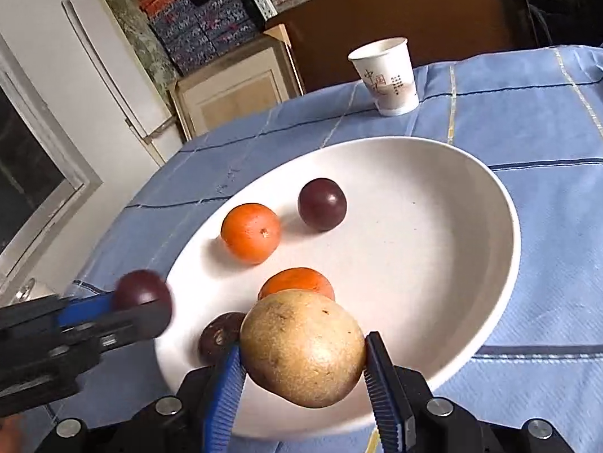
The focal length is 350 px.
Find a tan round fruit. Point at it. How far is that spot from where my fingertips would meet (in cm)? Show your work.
Where the fingertips would meet: pixel (309, 348), depth ≈ 12.9 cm
Tan round fruit: pixel (304, 348), depth ≈ 10.5 cm
Forward = object depth - fingertip depth = 10.5 - 12.9 = -2.4 cm
Right of the fingertips ≈ -0.2 cm
Down from the fingertips ≈ -0.7 cm
Total distance = √(forward² + right² + down²) = √((-2.4)² + (-0.2)² + (-0.7)²) = 2.5 cm
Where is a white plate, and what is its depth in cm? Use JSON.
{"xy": [462, 219], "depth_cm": 21.3}
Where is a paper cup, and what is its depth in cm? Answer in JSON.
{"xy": [386, 76], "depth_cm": 34.8}
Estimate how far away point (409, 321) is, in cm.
18.8
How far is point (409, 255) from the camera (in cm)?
22.2
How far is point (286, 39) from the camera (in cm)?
110.5
